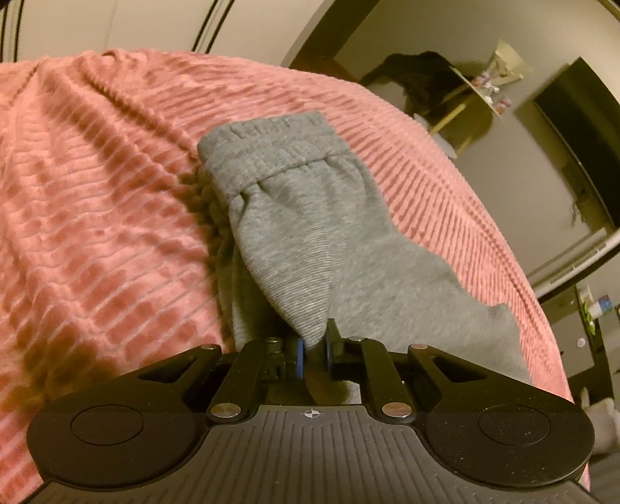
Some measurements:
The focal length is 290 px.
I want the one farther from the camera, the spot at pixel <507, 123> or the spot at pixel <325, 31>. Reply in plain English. The farther one is the spot at pixel <325, 31>.
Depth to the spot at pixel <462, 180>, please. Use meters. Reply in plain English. Around 0.62 m.
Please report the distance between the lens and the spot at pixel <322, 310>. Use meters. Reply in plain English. About 0.14 m from the camera.
